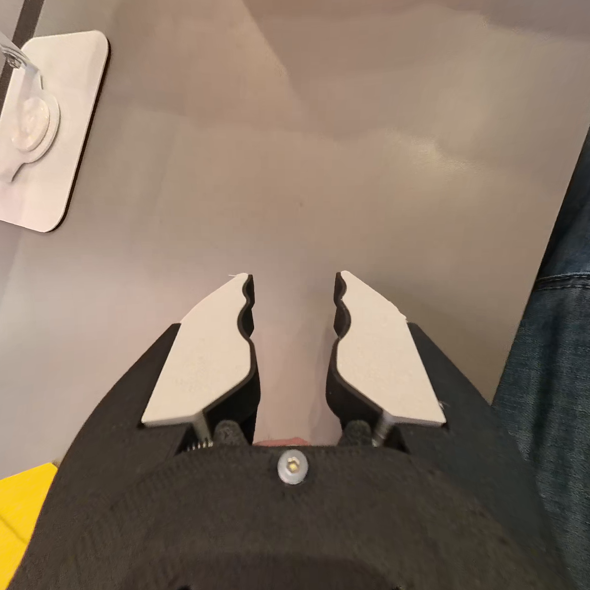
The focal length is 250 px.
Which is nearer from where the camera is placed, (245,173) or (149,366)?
(149,366)

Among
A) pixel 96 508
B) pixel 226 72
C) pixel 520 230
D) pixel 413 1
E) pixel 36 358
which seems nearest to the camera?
pixel 96 508

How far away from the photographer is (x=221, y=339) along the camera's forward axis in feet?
0.275

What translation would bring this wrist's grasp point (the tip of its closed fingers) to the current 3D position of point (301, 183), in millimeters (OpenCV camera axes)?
(5, -74, 44)

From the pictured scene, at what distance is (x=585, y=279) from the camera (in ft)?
0.532

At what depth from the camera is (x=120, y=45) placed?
0.858 feet

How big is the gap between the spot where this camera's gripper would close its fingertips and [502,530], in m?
0.118

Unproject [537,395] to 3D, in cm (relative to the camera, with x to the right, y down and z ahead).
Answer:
(15.4, 6.4, 15.7)

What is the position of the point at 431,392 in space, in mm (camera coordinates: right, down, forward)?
(37, 26, 67)

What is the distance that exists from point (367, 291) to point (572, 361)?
5.86 inches

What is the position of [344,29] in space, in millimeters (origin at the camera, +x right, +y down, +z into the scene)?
(37, -199, 186)

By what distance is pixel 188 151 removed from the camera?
0.223 metres

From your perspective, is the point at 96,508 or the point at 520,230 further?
the point at 520,230

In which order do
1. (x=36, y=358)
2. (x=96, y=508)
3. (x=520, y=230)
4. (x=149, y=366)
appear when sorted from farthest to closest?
(x=36, y=358)
(x=520, y=230)
(x=149, y=366)
(x=96, y=508)

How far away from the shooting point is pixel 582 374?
145mm

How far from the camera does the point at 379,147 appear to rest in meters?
0.171

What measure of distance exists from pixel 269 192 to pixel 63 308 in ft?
0.806

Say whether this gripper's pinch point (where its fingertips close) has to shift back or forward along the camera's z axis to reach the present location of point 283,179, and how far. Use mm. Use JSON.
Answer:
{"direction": "forward", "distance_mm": 49}

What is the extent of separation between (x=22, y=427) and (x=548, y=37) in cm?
53.5

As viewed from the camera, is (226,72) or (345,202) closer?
(345,202)

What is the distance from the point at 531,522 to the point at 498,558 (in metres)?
0.013

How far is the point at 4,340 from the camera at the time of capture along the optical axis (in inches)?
11.07

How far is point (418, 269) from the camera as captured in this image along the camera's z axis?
0.157 metres

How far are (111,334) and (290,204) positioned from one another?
20.4 centimetres

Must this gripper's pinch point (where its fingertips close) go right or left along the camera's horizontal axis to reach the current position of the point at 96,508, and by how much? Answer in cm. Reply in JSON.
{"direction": "left", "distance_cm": 3.8}

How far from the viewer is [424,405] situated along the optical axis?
0.209 ft

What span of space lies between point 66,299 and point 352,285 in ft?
0.981
